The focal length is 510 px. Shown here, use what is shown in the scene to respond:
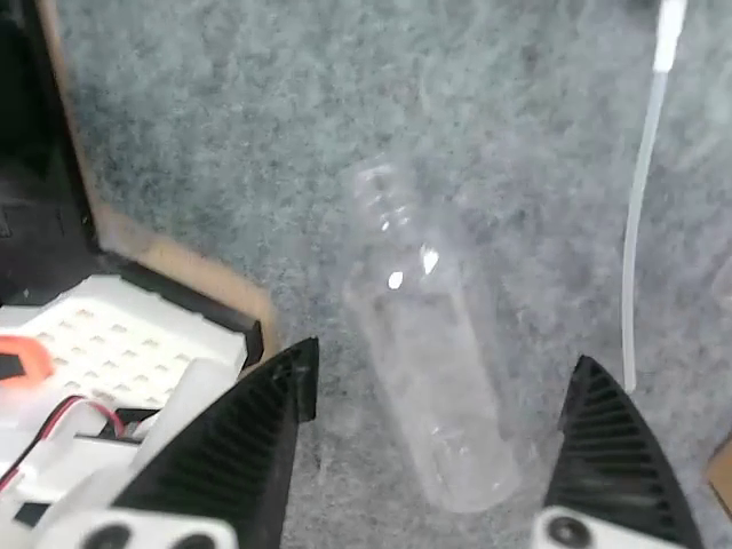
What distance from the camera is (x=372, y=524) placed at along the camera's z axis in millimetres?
235

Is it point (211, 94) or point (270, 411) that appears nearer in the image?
point (270, 411)

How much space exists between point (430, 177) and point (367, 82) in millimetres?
33

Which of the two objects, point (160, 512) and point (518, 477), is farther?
point (518, 477)

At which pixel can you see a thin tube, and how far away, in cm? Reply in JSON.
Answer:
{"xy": [641, 195], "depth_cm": 15.8}

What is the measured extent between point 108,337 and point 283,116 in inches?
3.52

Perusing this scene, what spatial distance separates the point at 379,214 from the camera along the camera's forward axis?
0.163 m

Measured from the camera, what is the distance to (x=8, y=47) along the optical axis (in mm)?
138

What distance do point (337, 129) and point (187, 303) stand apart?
0.253 ft

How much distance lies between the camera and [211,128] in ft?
0.500

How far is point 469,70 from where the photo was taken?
0.470 feet

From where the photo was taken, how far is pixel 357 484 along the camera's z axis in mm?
223

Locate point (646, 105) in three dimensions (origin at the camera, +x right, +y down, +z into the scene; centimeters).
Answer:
(7.7, -4.8, 14.6)

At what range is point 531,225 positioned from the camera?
6.46 inches

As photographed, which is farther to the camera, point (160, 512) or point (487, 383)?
point (487, 383)

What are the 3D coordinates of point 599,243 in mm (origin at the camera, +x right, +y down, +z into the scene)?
(72, -11, 166)

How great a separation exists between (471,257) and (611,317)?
0.180ft

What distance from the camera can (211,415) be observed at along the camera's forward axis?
101 millimetres
